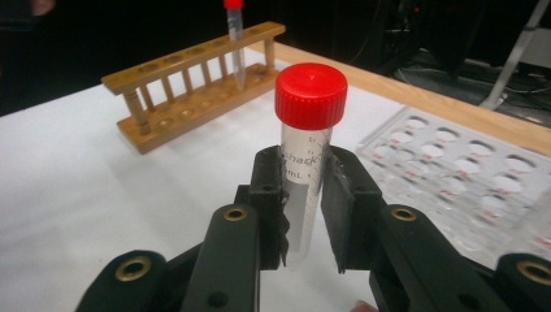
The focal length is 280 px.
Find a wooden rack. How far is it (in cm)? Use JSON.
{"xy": [159, 121], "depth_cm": 35.2}
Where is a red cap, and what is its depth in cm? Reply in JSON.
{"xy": [311, 83], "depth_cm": 6.6}
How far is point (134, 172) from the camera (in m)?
0.306
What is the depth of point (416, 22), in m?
1.738
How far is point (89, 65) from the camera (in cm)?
79.1
